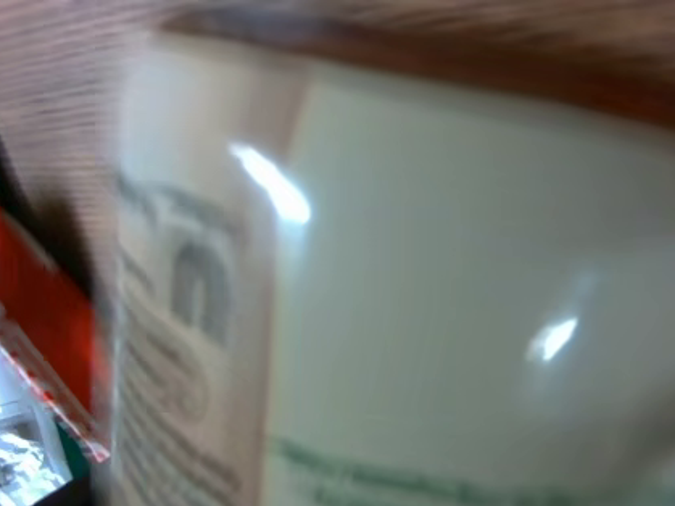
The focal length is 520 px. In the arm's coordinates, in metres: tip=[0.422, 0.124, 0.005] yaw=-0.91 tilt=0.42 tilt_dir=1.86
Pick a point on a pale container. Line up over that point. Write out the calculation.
Pale container: pixel (484, 323)
Where the gripper would land: (374, 439)
Error right in the image ≈ 0.021 m
Error up in the image ≈ 0.028 m
Image right, in the arm's axes = (cos(yaw), sin(yaw)) = (cos(-0.91), sin(-0.91)) = (0.614, -0.790)
Image up, in the arm's axes = (-sin(yaw), cos(yaw)) = (0.790, 0.614)
Move = error right · image right + error up · image up = 0.021 · (0.614, -0.790) + 0.028 · (0.790, 0.614) = (0.035, 0.001) m
New position = tip + move = (0.422, 0.124) + (0.035, 0.001) = (0.457, 0.125) m
Length of the move = √(0.035² + 0.001²) = 0.035 m
Already lined up (within 0.02 m)? 0.035 ≥ 0.02, so no
